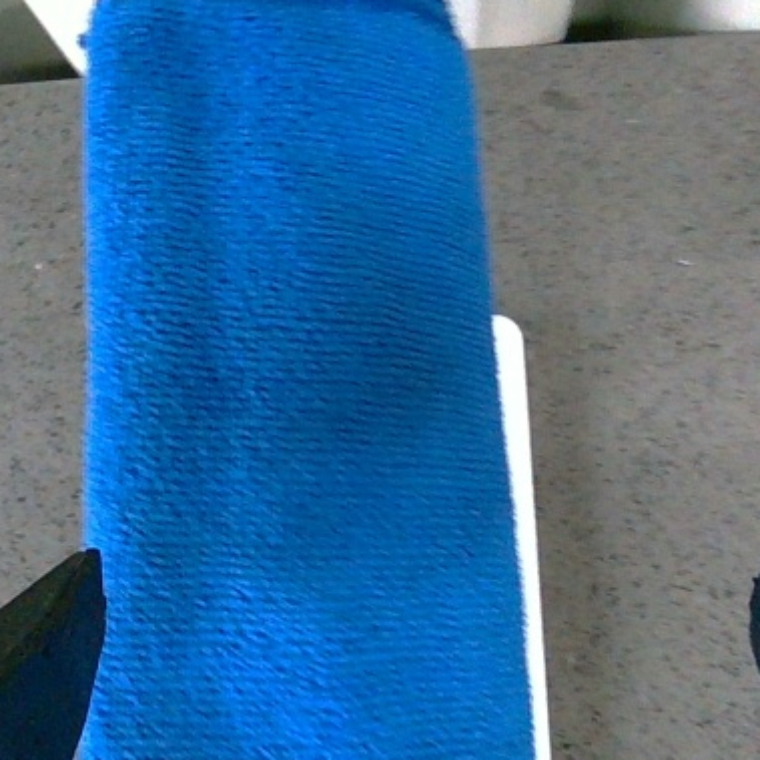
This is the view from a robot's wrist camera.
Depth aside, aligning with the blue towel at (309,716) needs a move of 0.016 metres to the left and 0.061 metres down.
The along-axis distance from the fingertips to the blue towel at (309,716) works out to 0.029 metres.
